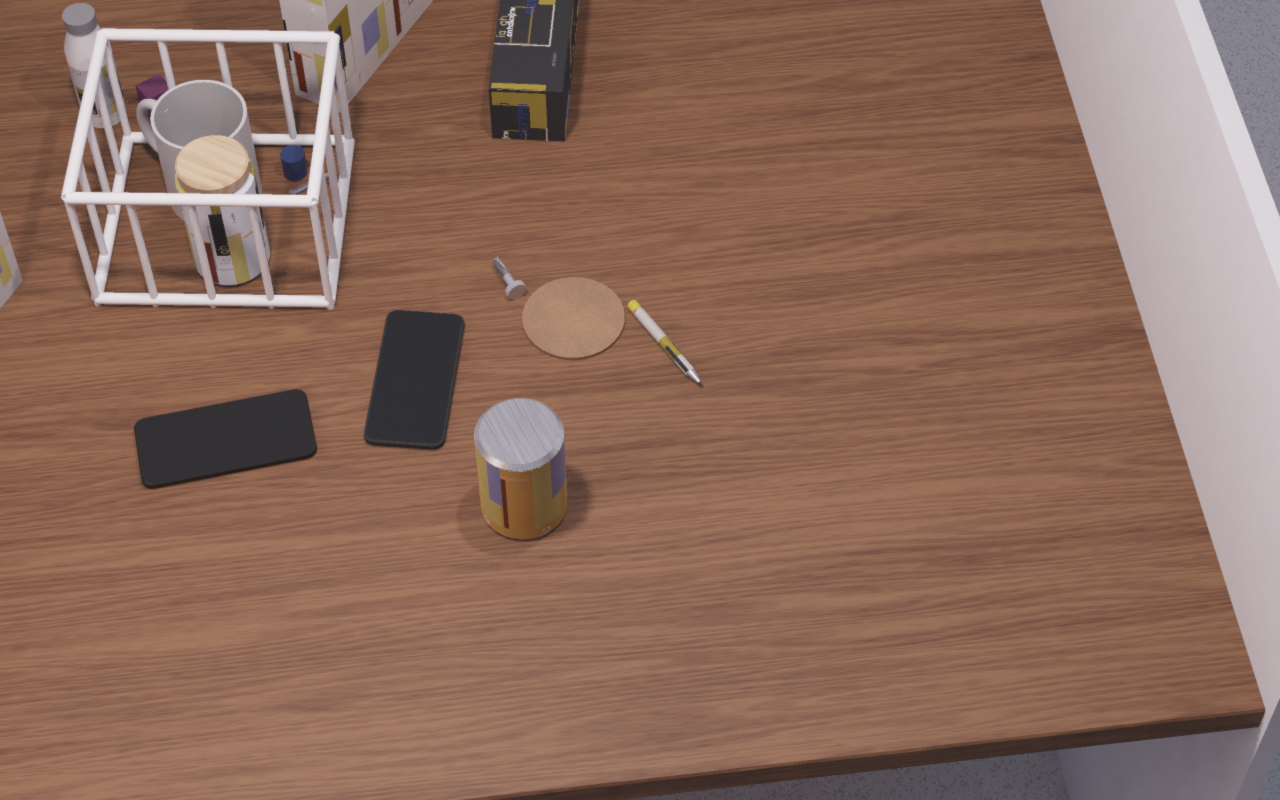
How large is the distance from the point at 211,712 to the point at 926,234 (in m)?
0.795

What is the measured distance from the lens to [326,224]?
2.157 meters

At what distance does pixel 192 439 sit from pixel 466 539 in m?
0.262

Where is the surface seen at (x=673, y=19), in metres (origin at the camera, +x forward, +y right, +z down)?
(2.396, 0.034, -0.382)

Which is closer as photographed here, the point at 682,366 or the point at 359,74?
the point at 682,366

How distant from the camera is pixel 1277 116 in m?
3.241

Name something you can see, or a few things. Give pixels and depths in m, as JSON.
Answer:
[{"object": "can", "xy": [521, 468], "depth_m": 1.942}, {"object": "cylinder", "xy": [293, 162], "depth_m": 2.248}]

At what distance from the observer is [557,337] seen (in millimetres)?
2153

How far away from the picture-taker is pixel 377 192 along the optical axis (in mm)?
2261

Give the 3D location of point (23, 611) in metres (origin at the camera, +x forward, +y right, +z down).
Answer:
(1.988, -0.513, 0.176)

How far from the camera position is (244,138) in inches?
85.74

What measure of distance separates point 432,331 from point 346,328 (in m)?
0.080

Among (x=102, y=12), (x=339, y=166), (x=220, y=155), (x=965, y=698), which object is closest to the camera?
(x=965, y=698)

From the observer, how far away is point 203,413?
2.098 meters

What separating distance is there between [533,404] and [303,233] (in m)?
0.375

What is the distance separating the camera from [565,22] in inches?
90.37

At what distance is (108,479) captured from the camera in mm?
2066
